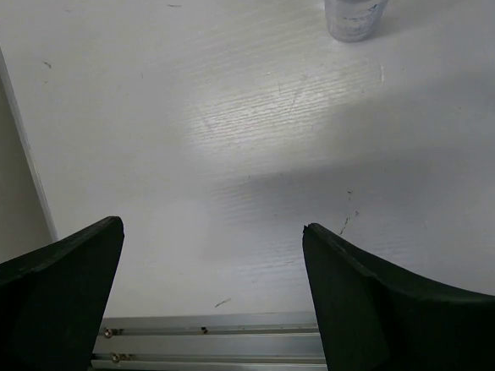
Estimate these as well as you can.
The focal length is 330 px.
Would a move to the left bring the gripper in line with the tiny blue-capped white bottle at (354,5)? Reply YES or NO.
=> NO
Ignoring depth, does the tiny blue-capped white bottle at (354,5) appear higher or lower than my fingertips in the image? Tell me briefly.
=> In the image, the tiny blue-capped white bottle at (354,5) appears higher than the fingertips.
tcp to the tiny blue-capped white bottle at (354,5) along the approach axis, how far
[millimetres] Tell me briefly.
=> Around 66 millimeters forward.
